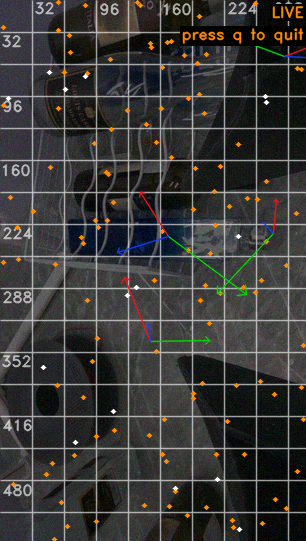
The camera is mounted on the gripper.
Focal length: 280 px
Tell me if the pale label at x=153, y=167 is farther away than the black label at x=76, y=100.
Yes.
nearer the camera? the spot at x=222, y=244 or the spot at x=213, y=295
spot at x=222, y=244
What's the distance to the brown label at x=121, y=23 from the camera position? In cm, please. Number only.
33.1
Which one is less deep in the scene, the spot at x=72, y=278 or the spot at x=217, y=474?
spot at x=217, y=474
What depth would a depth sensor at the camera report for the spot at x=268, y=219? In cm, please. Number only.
39.4
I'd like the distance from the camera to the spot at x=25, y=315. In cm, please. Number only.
59.8
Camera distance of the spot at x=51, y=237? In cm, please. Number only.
42.7
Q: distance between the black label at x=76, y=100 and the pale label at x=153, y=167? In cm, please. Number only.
12.8
